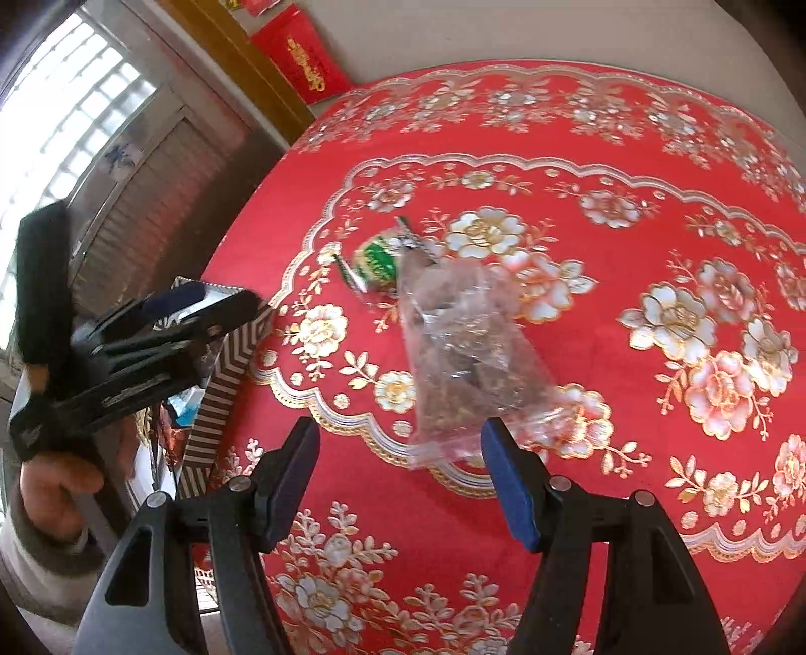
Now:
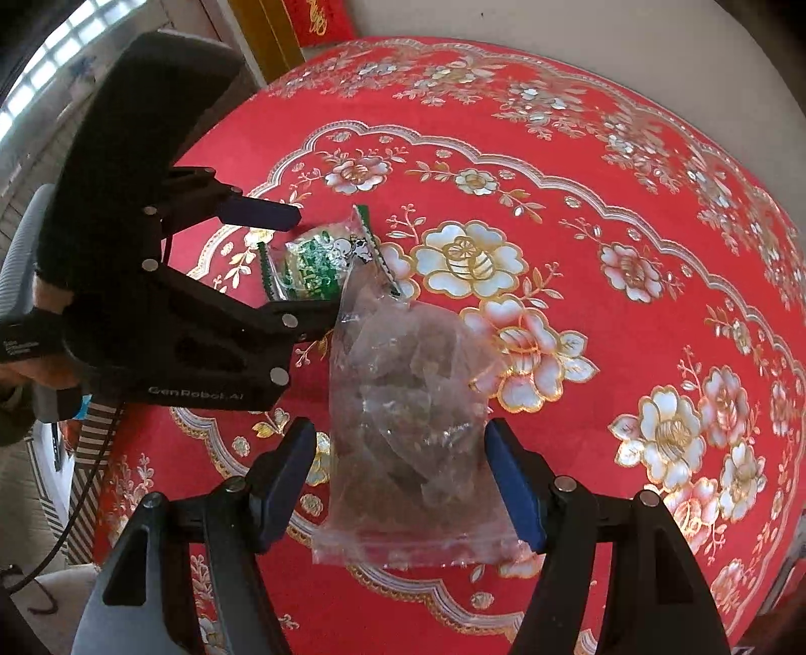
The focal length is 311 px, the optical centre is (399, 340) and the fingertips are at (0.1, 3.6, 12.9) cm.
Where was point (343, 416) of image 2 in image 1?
[415, 350]
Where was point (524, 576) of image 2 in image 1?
[582, 456]
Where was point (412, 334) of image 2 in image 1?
[450, 281]
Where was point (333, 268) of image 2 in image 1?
[391, 257]
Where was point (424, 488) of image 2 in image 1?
[484, 377]
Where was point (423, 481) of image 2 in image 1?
[482, 374]
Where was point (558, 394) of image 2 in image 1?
[569, 304]
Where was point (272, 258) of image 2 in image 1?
[346, 263]
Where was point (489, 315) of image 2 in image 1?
[506, 264]
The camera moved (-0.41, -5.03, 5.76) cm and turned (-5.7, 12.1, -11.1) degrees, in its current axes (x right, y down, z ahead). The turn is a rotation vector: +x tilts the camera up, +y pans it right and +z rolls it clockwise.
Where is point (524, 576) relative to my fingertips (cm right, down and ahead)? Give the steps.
Match in image 1: (582, 456)
Lens distortion: too large to triangulate
Depth ≈ 10.9 cm
Right of the camera ≈ 6.1 cm
Down from the camera ≈ 11.5 cm
From the fingertips = (right, down, depth) - fingertips = (6.1, 11.5, 10.9) - (0.1, 3.6, 12.9) = (6.0, 7.9, -2.0) cm
Between the fingers? no
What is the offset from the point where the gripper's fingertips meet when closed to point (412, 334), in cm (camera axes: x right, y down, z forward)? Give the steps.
Match in image 1: (450, 281)
Lens distortion: small
Corrected for the turn = (450, 281) rotated by (5.7, -12.1, 11.1) degrees = (398, 254)
Parallax in y = 254 - 334 = -80 px
Pixels from centre = 254 - 340 = -86 px
Depth = (focal length · move down - pixels from centre · move ahead) / parallax = (311 · (-5.03) - (-86) · 5.76) / (-80) = (-1564.33 - (-495.36)) / (-80) = -1068.97 / (-80) = 13.4 cm
Right of the camera = (x - centre x) · depth / focal length = (412 - 399) · 13.4 / 311 = 0.6 cm
Down from the camera = (y - centre y) · depth / focal length = (334 - 340) · 13.4 / 311 = -0.3 cm
From the fingertips = (right, down, depth) - fingertips = (0.6, -0.3, 13.4) - (0.1, 3.6, 12.9) = (0.5, -3.9, 0.5) cm
Between the fingers? no
